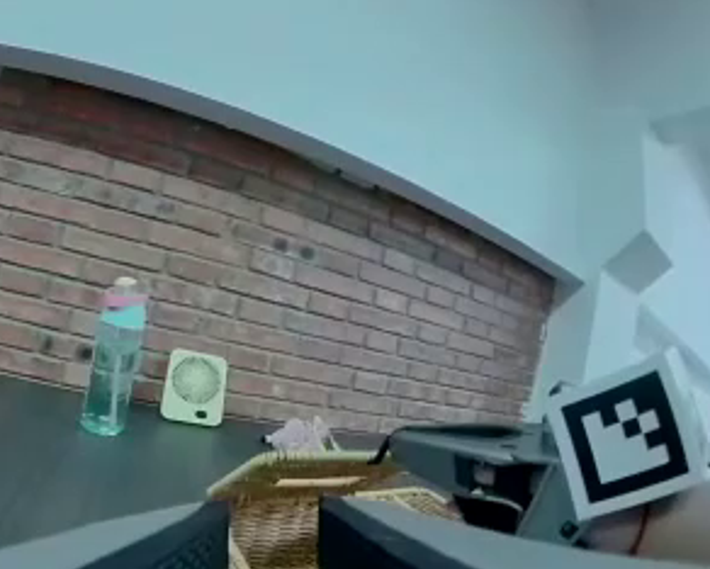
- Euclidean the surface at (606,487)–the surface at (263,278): 81.9 cm
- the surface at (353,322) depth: 101.0 cm
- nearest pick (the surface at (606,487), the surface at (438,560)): the surface at (438,560)
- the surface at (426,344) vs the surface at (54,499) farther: the surface at (426,344)
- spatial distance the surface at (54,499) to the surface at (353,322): 80.7 cm
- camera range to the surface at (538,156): 121.4 cm
